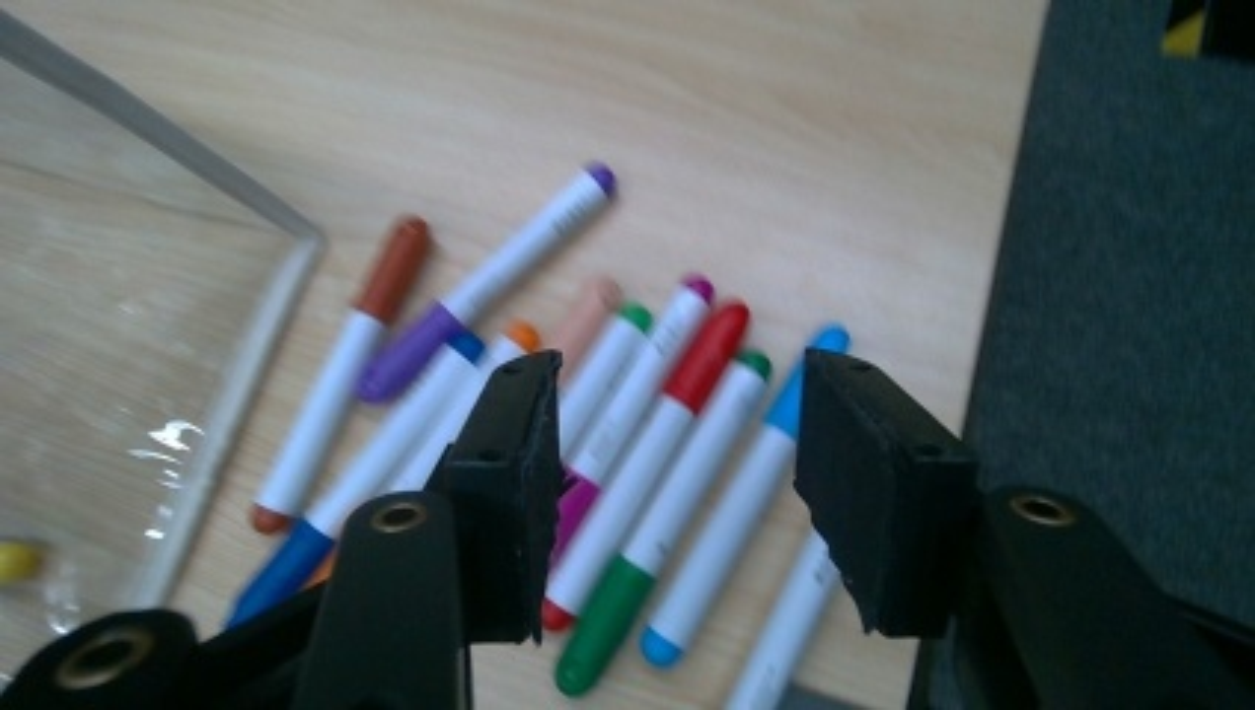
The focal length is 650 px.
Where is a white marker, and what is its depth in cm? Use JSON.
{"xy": [791, 625], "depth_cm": 21.4}
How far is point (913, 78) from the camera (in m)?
0.288
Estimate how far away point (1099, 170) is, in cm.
98.6
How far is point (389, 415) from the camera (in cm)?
25.5
